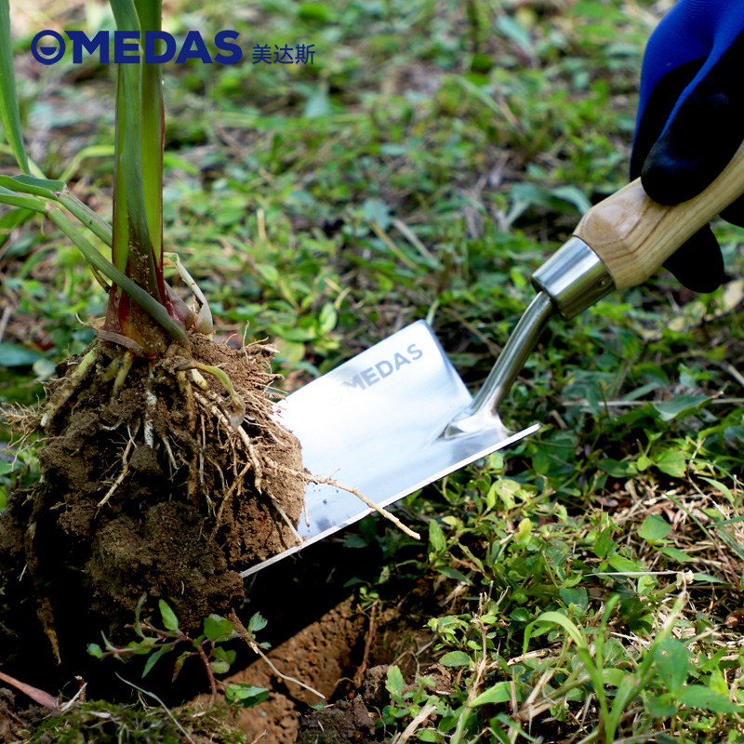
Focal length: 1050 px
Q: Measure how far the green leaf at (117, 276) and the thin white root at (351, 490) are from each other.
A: Roughly 127 millimeters
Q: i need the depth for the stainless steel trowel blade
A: Roughly 480 millimeters
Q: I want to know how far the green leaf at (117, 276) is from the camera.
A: Roughly 410 millimeters
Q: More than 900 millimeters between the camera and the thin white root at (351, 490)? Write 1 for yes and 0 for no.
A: 0
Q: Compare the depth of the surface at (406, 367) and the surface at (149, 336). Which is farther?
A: The surface at (406, 367)
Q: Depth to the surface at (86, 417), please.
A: Roughly 424 millimeters
